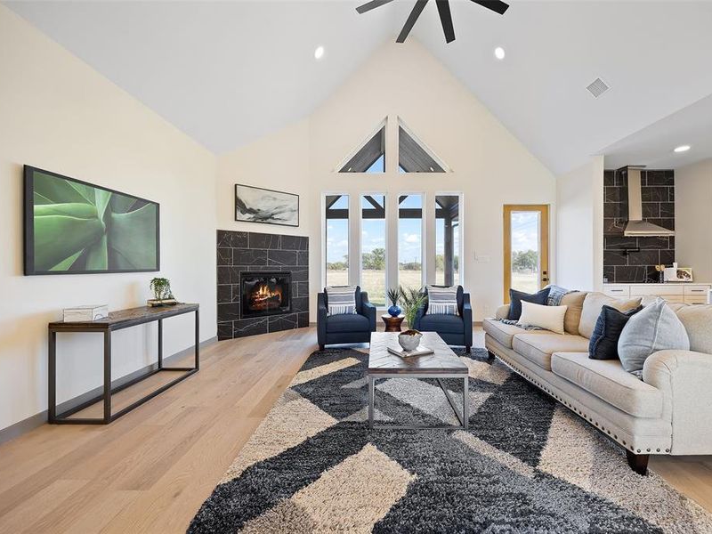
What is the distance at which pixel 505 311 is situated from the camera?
12.6 ft

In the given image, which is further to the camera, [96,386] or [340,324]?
[340,324]

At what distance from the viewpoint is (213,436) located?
7.34ft

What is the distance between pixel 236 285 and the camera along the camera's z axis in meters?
5.08

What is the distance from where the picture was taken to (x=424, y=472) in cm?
175

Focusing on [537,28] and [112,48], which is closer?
[112,48]

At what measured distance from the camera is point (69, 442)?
2216mm

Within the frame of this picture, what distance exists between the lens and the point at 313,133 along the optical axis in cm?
589

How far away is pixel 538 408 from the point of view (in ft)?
8.17

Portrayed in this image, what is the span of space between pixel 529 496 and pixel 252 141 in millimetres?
5430

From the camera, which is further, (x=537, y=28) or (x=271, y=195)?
(x=271, y=195)

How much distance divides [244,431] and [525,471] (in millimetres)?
1781

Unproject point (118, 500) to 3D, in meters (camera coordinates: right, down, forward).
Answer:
(-1.15, 1.14, 1.65)

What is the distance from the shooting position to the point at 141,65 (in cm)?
310

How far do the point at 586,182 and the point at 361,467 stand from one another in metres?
5.19

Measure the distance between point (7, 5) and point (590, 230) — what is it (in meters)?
6.35

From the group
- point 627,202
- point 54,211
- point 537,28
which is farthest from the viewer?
point 627,202

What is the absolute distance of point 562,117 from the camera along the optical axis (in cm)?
443

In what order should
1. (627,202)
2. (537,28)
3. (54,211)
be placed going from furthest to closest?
1. (627,202)
2. (537,28)
3. (54,211)

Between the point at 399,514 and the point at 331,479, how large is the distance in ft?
1.36

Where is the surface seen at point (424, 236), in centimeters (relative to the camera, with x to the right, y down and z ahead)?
(127, -57, 592)

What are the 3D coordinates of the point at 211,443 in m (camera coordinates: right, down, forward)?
(-0.92, 1.14, 2.15)

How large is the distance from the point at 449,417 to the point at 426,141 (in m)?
4.88
